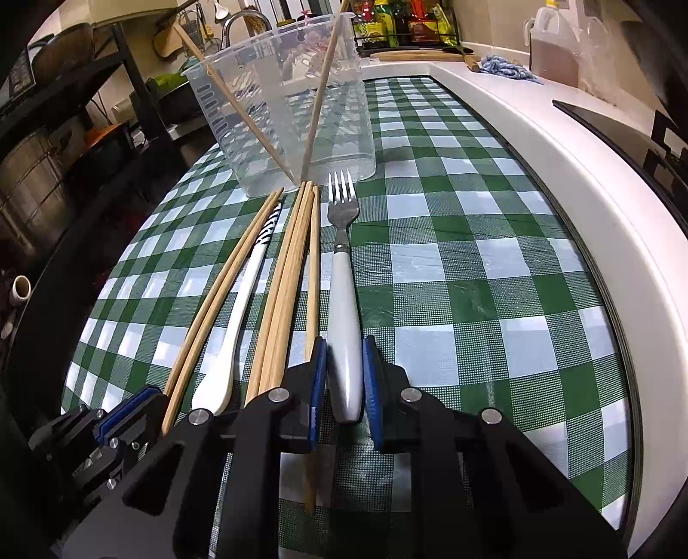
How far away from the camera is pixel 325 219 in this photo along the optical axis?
0.672ft

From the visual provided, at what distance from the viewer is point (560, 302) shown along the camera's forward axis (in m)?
0.12

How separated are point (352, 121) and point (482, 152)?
0.477 feet

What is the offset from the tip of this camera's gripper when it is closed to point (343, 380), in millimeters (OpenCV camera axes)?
(-1, 9, -14)

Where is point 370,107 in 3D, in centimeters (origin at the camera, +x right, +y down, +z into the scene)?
(4.6, -29.9, 38.1)

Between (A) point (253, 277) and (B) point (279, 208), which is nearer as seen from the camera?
(A) point (253, 277)

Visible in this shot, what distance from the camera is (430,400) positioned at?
0.249ft

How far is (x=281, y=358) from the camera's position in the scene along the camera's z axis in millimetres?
135

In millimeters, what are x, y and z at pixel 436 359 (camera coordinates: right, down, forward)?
(46, 39, 121)

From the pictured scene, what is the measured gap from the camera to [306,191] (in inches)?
8.95

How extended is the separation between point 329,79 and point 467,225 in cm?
15.6

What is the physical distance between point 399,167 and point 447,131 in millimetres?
117

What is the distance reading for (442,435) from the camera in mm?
61

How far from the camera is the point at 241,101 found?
17.4 centimetres

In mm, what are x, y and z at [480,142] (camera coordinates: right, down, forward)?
(158, -160, 245)

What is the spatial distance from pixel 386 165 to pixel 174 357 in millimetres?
248

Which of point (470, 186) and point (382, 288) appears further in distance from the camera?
point (470, 186)

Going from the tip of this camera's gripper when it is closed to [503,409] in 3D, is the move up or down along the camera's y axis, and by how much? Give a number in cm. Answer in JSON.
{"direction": "down", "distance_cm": 2.4}

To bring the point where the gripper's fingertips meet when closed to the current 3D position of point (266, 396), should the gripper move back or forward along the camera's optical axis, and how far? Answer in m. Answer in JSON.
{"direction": "back", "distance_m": 0.050}

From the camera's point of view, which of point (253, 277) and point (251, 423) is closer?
point (251, 423)

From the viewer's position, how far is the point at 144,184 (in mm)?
686

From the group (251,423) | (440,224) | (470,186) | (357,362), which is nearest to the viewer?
(251,423)

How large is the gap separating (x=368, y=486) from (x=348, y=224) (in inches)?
6.65

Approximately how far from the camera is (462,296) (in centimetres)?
13.8

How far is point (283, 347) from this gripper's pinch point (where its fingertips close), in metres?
0.04

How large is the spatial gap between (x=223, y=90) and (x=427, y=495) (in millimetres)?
264

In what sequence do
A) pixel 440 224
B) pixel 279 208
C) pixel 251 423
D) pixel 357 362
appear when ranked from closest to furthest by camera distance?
1. pixel 251 423
2. pixel 357 362
3. pixel 440 224
4. pixel 279 208
